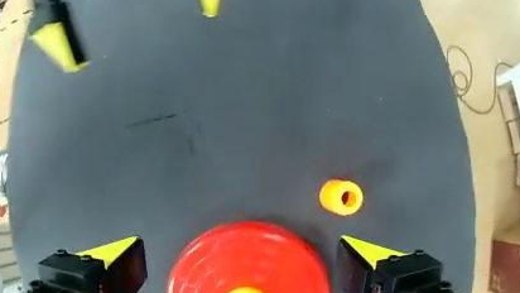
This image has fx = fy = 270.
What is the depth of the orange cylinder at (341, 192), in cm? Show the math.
Actual span ~ 3.0 cm
Opposite edges: (341, 179), (341, 215)
Span in the image = 215 - 179 = 36 px
Distance from the camera = focal length * actual span / span in the image = 270 * 3.0 / 36 = 22.5 cm
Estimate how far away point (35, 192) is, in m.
0.297
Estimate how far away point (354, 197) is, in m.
0.212
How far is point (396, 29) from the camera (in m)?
0.271
